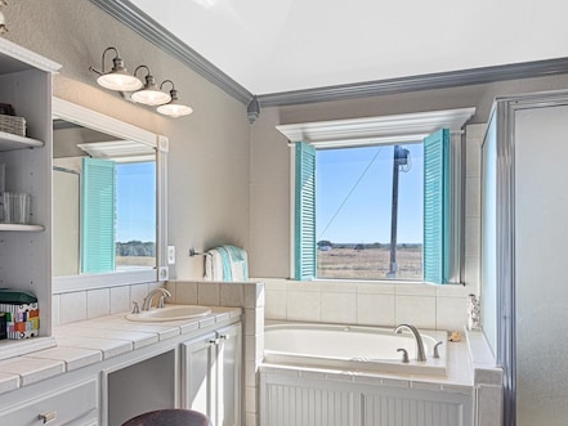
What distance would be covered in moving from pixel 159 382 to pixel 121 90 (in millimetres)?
1517

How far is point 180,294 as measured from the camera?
9.25 feet

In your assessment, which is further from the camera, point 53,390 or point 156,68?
point 156,68

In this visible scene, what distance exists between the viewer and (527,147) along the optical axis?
7.73 ft

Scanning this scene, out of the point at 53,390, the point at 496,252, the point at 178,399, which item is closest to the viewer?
the point at 53,390

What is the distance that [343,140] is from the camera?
153 inches

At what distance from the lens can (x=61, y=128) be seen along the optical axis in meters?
2.22

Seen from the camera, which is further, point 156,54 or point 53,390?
point 156,54

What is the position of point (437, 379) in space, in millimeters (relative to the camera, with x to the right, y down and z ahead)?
(834, 905, 2370)

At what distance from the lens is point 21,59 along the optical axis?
165 centimetres

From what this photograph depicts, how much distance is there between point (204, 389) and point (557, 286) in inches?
74.0

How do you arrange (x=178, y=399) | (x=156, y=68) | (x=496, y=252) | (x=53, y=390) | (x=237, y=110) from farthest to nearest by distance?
1. (x=237, y=110)
2. (x=156, y=68)
3. (x=496, y=252)
4. (x=178, y=399)
5. (x=53, y=390)

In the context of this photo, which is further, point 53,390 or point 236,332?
point 236,332

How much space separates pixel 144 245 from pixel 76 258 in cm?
52

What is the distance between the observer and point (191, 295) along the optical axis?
280 centimetres

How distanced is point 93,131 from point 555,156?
2381 mm

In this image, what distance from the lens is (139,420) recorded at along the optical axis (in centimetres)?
176

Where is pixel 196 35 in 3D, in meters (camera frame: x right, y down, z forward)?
(-0.57, -1.15, 3.06)

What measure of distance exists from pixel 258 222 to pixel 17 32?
2.38 metres

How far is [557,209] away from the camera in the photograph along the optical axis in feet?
7.44

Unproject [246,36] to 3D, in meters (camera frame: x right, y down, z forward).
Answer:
(-0.26, -1.24, 3.31)

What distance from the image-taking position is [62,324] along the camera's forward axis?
2.16 meters

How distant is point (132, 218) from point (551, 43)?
3.02 meters
